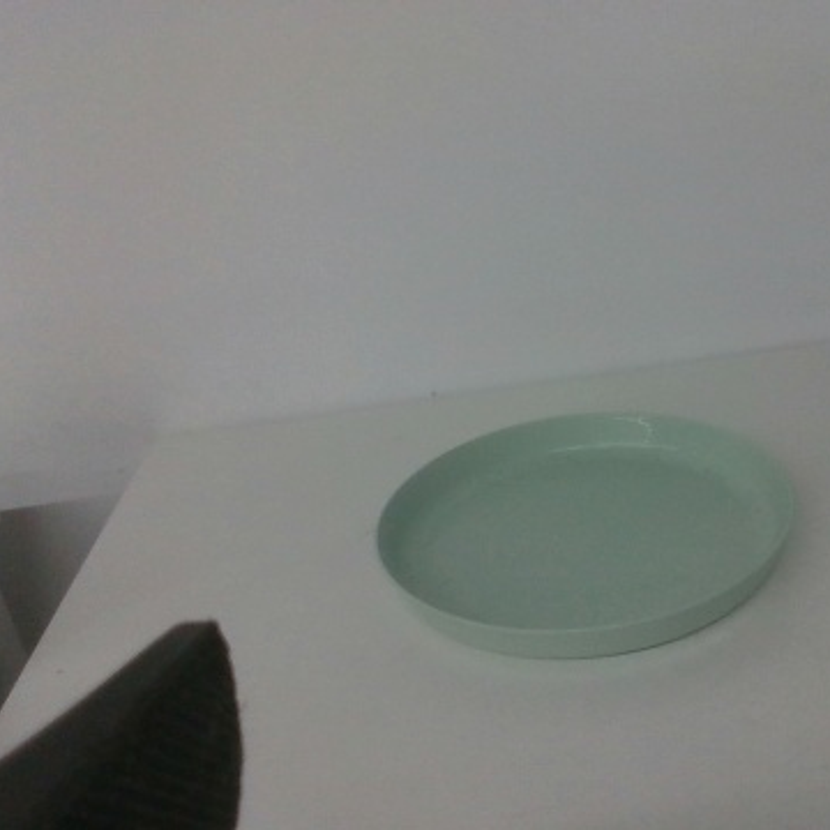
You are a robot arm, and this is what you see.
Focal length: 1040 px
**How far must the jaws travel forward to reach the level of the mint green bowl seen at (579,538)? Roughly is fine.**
about 31 cm

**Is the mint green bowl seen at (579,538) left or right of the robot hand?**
right

